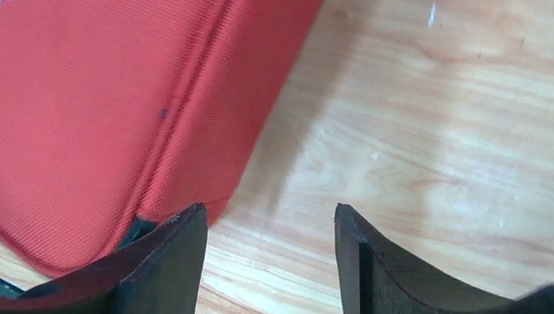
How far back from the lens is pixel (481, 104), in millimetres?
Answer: It's 222 millimetres away.
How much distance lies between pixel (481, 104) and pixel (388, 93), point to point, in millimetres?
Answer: It's about 49 millimetres.
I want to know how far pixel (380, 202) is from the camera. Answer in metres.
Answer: That's 0.243 metres.
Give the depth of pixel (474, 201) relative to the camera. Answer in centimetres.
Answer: Depth: 22.6 centimetres.
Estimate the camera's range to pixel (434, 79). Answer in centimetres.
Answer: Around 22.9 centimetres.
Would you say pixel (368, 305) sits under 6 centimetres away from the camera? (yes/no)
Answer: No.
